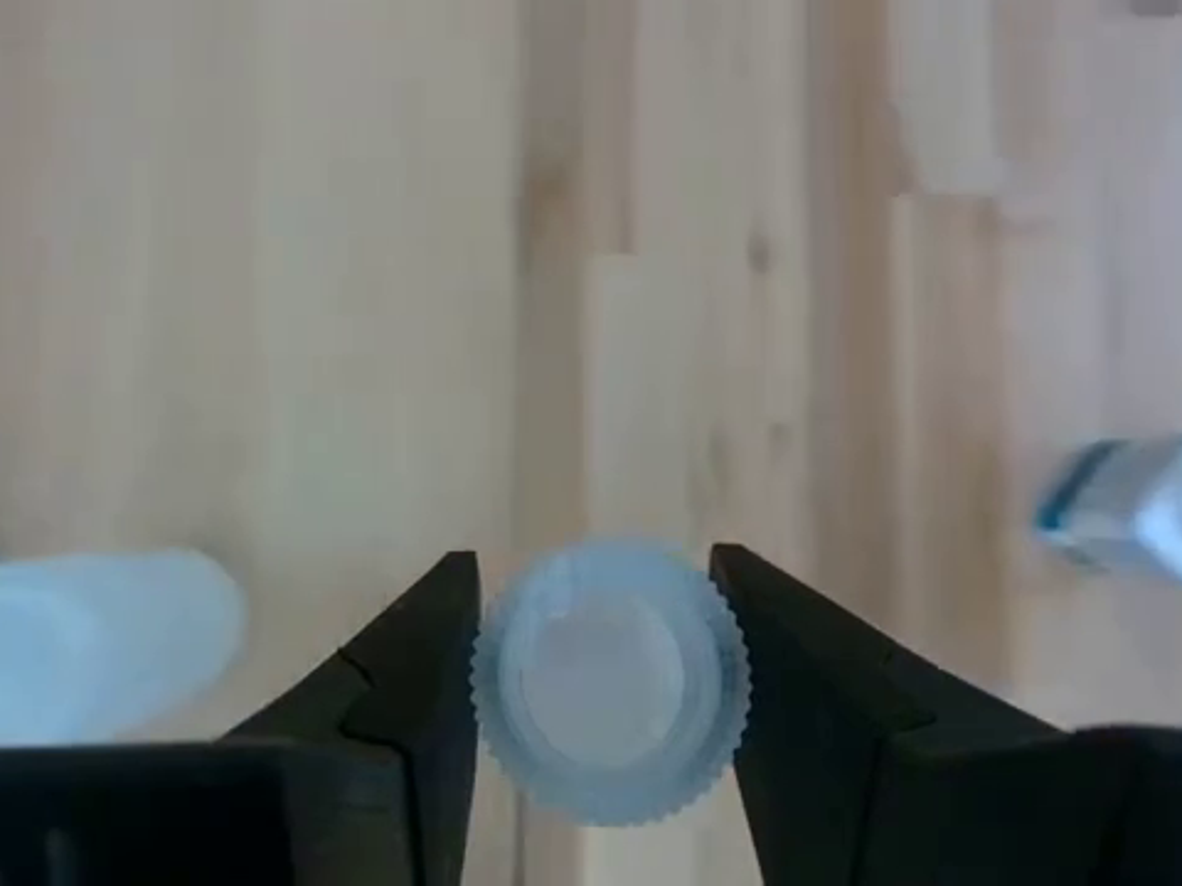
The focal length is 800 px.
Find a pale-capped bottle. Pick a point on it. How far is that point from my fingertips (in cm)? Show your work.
Where the fingertips would meet: pixel (586, 591), depth ≈ 11.0 cm
Pale-capped bottle: pixel (607, 682), depth ≈ 8.4 cm
Ahead = object depth - fingertip depth = 8.4 - 11.0 = -2.6 cm
Right of the fingertips ≈ 0.0 cm
Down from the fingertips ≈ 0.5 cm
Total distance = sqrt(ahead^2 + right^2 + down^2) = sqrt((-2.6)^2 + 0.0^2 + 0.5^2) = 2.6 cm
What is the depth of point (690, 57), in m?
0.339
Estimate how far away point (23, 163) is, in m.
0.332
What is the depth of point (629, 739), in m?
0.083
